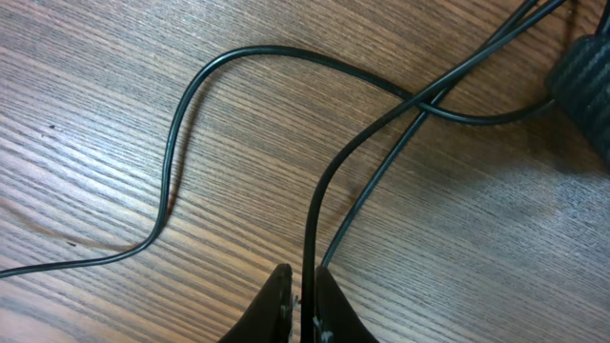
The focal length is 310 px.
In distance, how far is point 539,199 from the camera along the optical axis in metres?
0.139

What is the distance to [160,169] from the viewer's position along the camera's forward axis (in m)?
0.142

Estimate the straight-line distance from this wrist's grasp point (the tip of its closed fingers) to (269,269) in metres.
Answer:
0.069

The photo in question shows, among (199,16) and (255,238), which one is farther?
(255,238)

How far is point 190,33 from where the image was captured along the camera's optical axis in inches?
4.73

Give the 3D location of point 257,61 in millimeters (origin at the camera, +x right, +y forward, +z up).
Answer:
(-19, 123, 44)

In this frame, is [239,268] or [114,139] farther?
[239,268]

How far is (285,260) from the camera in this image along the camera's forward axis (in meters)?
0.158

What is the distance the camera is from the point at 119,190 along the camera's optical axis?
147 millimetres

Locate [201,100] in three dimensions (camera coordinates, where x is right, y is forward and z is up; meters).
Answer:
(-0.044, 0.129, 0.030)

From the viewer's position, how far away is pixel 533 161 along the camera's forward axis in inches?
5.21

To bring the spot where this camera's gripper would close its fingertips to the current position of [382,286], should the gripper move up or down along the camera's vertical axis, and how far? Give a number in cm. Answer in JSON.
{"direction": "down", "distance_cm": 2.6}

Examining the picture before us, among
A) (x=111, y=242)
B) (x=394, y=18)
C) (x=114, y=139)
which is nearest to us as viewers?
(x=394, y=18)

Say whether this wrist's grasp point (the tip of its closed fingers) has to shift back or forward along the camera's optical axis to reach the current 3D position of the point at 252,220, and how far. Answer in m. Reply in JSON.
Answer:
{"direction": "forward", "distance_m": 0.055}

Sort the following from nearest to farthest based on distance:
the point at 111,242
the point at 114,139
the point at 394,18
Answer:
the point at 394,18 < the point at 114,139 < the point at 111,242

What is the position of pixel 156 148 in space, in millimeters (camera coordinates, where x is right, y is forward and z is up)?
(-67, 138, 11)

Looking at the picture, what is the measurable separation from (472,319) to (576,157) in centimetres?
9.7

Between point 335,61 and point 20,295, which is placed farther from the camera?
point 20,295

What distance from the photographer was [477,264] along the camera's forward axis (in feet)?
0.503

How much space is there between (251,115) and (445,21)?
0.084 m

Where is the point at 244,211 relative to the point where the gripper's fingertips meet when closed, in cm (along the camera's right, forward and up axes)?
(-2.8, 5.3, 1.5)

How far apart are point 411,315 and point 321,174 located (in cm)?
9.6

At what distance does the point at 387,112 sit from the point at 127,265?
0.153 m

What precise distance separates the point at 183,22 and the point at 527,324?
0.224 meters

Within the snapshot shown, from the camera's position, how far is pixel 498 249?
0.491ft

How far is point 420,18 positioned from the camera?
0.114 meters

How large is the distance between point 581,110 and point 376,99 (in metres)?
0.064
